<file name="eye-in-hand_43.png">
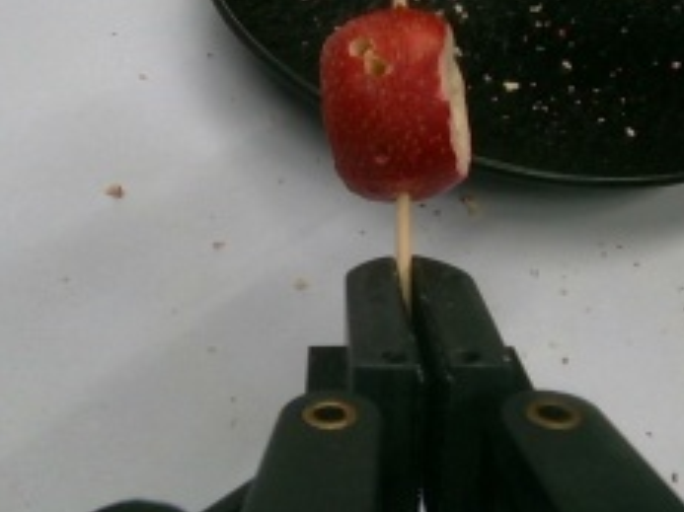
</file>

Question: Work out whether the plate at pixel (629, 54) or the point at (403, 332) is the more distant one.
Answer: the plate at pixel (629, 54)

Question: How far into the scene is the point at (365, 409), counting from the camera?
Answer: 7.2 centimetres

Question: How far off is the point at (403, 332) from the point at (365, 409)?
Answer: 1.6 centimetres

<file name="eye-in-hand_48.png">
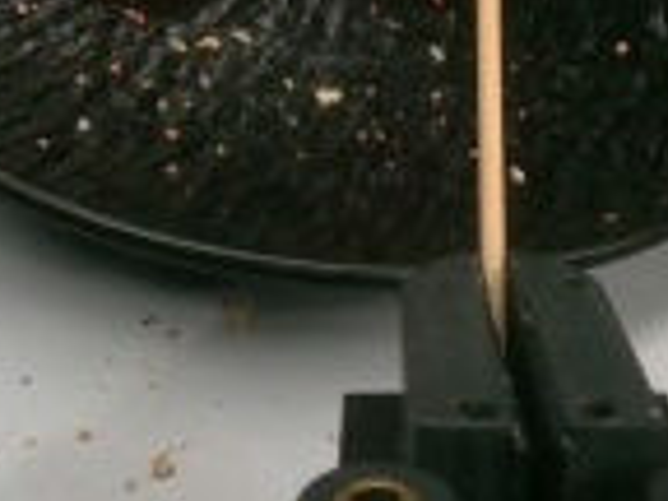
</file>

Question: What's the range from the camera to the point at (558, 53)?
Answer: 20.4 centimetres

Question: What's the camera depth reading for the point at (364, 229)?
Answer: 15.5 centimetres

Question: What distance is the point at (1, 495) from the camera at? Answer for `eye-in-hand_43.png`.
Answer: 12.3 centimetres

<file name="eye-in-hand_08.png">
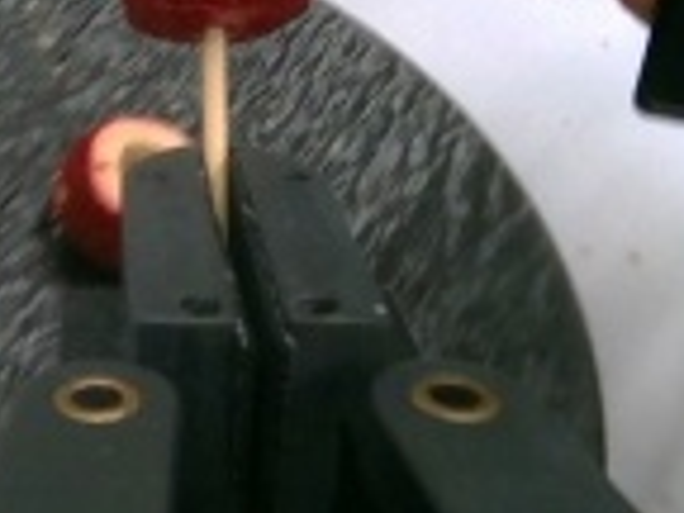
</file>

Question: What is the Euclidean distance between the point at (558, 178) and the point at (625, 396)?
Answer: 6.4 centimetres

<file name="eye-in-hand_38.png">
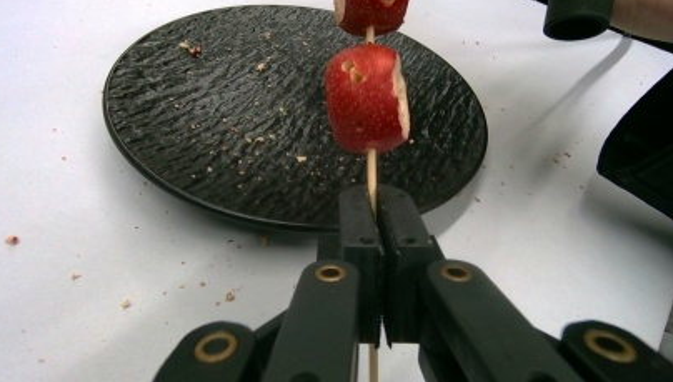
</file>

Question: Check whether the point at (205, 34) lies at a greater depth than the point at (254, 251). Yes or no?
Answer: yes

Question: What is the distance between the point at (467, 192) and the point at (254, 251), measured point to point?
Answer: 11.9 centimetres

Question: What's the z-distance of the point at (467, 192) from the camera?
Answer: 20.0 centimetres

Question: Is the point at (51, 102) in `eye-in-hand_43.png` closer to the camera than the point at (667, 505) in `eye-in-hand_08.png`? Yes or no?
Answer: yes

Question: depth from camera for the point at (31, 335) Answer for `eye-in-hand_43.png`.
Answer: 14.4 centimetres

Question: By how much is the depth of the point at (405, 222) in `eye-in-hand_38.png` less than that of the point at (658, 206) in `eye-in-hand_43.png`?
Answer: 11.0 centimetres

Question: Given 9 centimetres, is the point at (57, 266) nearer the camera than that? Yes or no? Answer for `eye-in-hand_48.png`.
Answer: no

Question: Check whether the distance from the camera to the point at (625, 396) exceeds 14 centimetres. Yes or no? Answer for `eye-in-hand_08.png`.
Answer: yes

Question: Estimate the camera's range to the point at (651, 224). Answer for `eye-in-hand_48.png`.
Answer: 15.8 centimetres

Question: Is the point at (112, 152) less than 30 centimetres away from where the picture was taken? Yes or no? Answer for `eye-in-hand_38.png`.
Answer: yes

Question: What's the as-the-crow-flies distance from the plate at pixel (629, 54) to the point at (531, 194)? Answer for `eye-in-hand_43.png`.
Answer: 7.5 centimetres

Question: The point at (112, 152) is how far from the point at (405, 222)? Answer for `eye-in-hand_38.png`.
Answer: 16.4 centimetres

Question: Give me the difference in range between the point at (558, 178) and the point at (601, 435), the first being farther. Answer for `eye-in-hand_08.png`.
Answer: 7.8 centimetres

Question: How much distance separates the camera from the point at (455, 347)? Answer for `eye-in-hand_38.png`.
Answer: 5.8 centimetres

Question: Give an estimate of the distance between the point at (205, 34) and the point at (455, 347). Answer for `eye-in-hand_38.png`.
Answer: 24.5 centimetres

